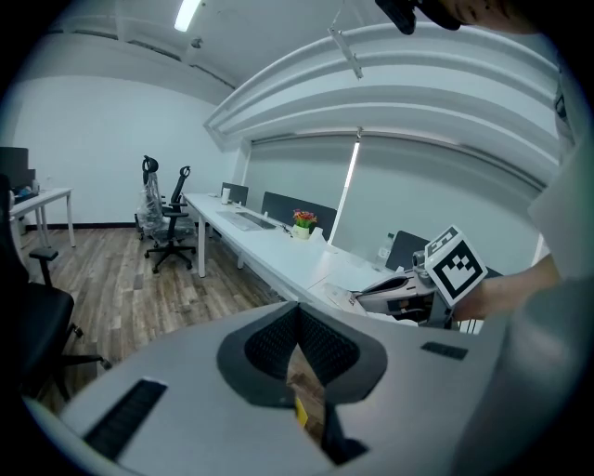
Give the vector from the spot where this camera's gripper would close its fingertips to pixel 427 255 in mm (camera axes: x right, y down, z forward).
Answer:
(182, -24, 50)

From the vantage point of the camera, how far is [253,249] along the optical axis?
1.972 feet

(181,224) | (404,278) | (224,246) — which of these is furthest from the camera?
(224,246)

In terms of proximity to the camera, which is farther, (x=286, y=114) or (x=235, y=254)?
(x=235, y=254)

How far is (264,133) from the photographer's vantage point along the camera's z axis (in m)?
1.687

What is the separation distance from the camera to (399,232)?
27.51 inches

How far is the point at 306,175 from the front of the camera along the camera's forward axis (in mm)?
1441

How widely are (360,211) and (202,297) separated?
5.204 ft

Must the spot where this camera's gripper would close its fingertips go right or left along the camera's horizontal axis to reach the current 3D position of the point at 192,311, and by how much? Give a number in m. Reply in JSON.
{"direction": "left", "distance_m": 0.846}

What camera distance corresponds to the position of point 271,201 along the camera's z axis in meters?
1.317

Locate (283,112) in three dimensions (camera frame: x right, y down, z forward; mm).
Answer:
(-155, -1444, 1331)

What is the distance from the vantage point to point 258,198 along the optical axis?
6.472 ft

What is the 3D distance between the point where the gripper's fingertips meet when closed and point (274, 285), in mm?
1524

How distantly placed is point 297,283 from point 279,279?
8.6cm

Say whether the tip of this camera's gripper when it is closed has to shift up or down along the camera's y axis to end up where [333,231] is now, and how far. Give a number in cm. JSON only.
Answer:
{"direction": "up", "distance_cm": 8.2}

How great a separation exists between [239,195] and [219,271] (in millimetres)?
962

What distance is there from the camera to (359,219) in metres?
1.124

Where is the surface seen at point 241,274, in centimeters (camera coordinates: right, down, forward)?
(-66.3, 48.0, 159.6)

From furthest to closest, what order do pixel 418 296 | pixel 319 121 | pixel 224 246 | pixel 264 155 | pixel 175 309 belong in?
pixel 224 246 → pixel 264 155 → pixel 319 121 → pixel 175 309 → pixel 418 296

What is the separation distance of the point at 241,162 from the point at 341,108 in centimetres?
172.7

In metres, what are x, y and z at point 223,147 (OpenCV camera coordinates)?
(-1.474, -1.760, 2.359)

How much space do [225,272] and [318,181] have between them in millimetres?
1462

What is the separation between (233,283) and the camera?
4.610 ft

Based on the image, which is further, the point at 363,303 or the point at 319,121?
the point at 319,121

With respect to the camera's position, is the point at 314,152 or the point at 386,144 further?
the point at 314,152

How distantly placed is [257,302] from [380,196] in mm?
1441

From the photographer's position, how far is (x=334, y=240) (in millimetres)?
1277
